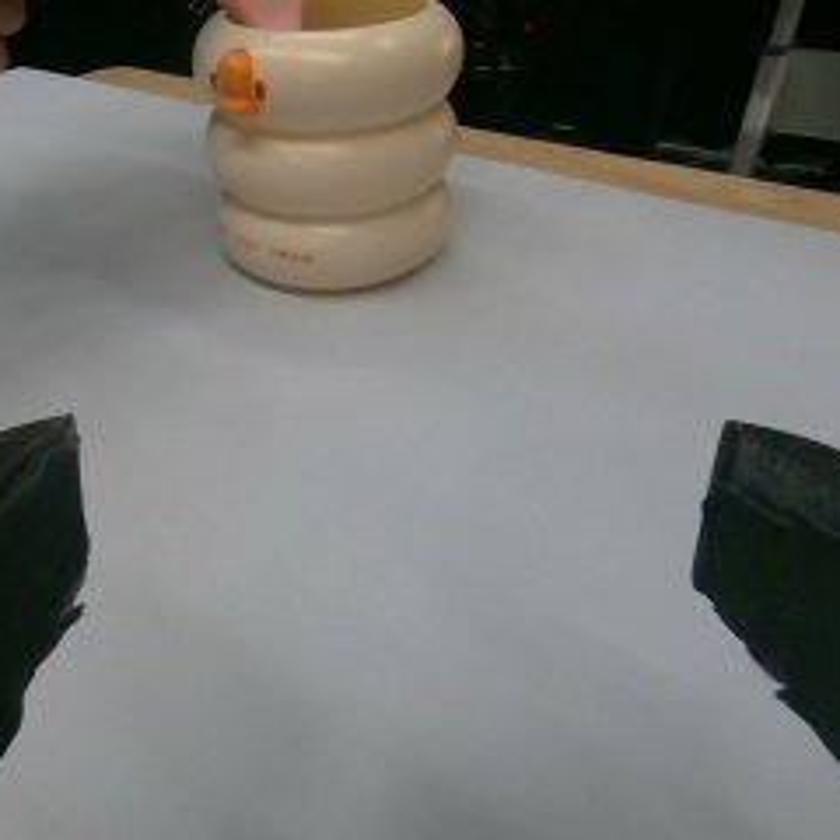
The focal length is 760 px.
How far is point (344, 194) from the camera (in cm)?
28.4
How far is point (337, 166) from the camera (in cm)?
27.8
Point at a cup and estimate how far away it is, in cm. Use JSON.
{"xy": [334, 127], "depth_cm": 27.0}
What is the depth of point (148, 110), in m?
0.53
